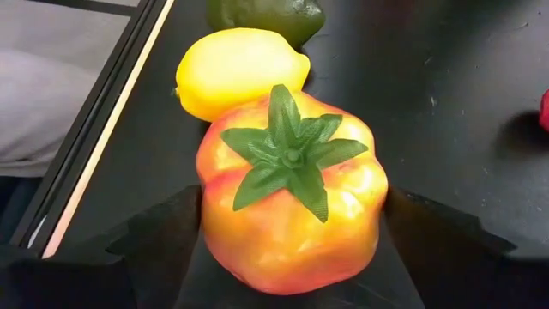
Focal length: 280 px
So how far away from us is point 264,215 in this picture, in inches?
3.3 in

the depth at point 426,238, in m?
0.082 m

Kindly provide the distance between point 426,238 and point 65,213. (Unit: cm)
16.8 cm

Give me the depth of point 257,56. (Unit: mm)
130 mm

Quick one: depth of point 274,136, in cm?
9.4 cm

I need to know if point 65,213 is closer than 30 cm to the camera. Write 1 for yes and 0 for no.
1

